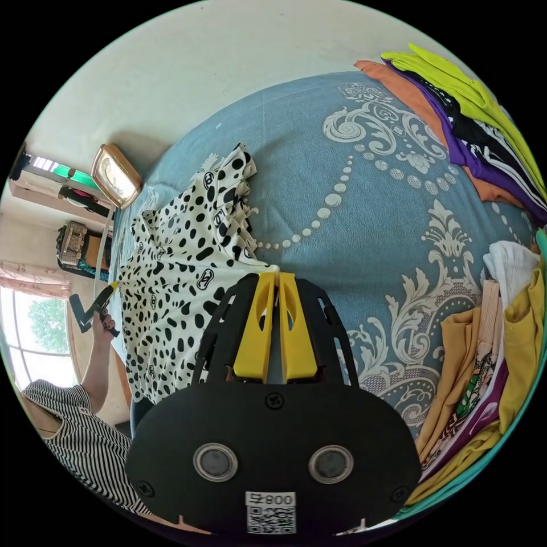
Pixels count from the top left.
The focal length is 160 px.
Question: What's the range from the camera to pixel x=143, y=306?
Answer: The camera is 0.368 metres from pixel x=143, y=306.

Question: What distance separates pixel x=303, y=252 from the camera?
Answer: Maybe 0.191 metres.

Question: Between pixel x=270, y=261 and pixel x=143, y=306, how far is it?
Answer: Looks like 0.427 metres.

Question: which is nearer, pixel x=157, y=197 or pixel x=270, y=261
Answer: Going with pixel x=270, y=261.

Question: From the camera's point of view, which is nearer: pixel x=234, y=358 or pixel x=143, y=286?
Answer: Pixel x=234, y=358.

